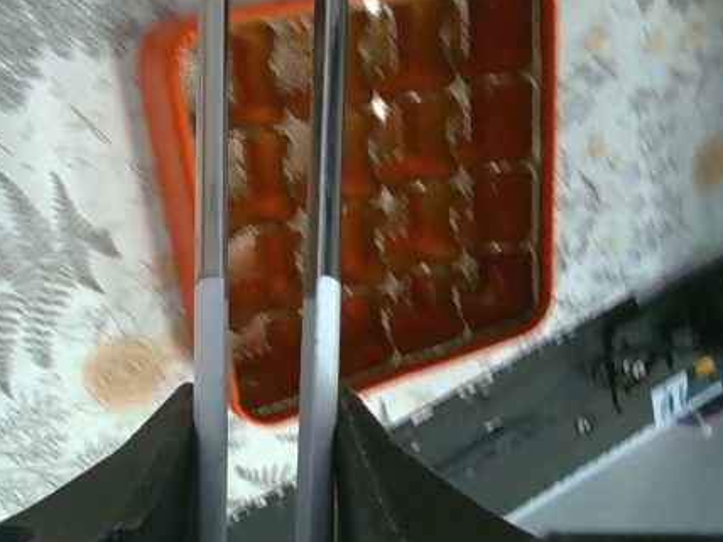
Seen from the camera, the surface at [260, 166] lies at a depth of 12.5 in.
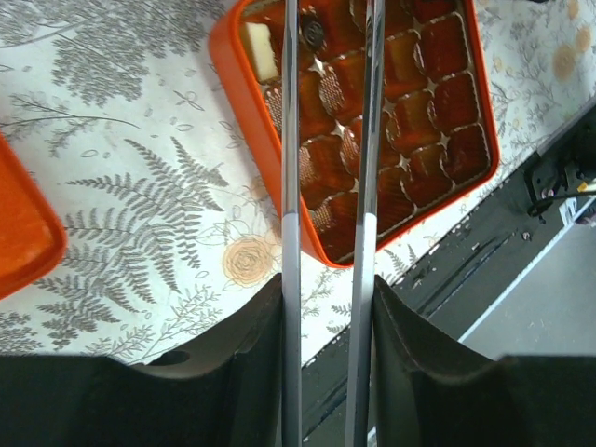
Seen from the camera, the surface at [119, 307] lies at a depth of 11.3 in.
